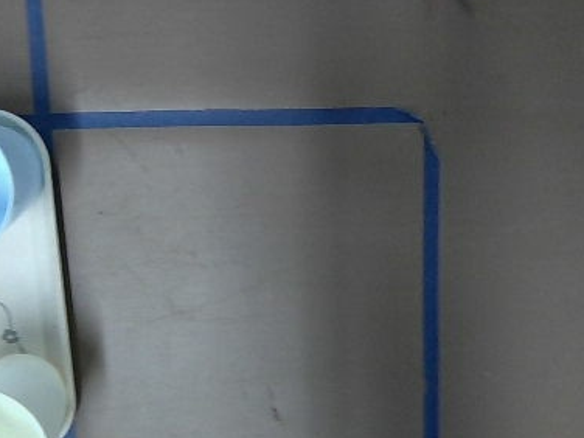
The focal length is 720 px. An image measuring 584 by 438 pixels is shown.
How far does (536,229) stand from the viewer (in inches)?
18.06

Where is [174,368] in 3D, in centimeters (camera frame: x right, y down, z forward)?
(-7.6, 9.8, 46.8)

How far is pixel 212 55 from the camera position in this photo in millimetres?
435

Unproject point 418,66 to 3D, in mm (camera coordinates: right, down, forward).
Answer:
(77, -93, 439)

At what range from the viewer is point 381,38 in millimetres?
436

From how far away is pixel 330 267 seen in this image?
1.507 feet

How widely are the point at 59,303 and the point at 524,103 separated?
1.039ft

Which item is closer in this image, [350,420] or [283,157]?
[283,157]

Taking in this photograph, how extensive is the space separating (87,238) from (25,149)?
68 mm

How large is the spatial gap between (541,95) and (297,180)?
0.517 ft

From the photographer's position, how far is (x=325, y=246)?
457 millimetres

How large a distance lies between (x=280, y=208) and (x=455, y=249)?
11.4 centimetres

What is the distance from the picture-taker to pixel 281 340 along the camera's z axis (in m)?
0.47

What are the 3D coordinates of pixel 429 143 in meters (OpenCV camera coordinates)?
(0.085, -0.047, 0.448)

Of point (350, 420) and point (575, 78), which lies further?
point (350, 420)

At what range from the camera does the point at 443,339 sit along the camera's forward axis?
46.9 cm

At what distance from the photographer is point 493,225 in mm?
458

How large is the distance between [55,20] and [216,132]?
11.8 cm

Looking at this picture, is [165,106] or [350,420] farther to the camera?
[350,420]

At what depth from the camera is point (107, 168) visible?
445 millimetres

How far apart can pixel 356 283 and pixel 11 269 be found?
0.721 feet
